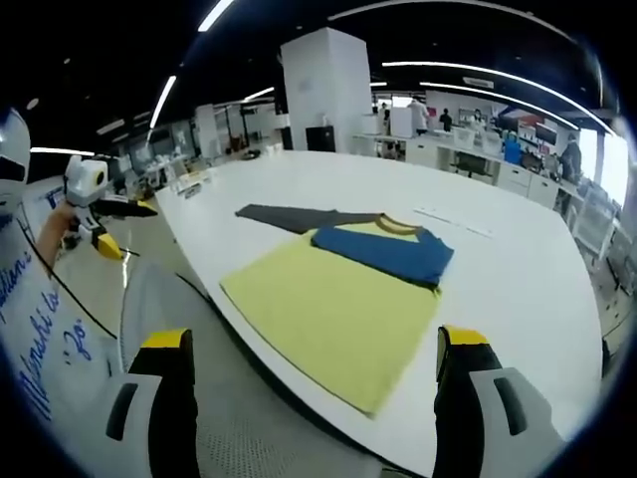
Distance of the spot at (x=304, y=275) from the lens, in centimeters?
About 40.5 centimeters
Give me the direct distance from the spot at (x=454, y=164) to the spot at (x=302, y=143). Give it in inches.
About 97.6 inches
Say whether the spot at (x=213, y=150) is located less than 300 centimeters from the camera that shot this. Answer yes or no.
No
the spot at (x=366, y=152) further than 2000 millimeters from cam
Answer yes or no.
Yes
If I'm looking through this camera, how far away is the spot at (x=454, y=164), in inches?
About 99.5 inches
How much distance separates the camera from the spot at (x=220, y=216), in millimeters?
About 695 millimeters
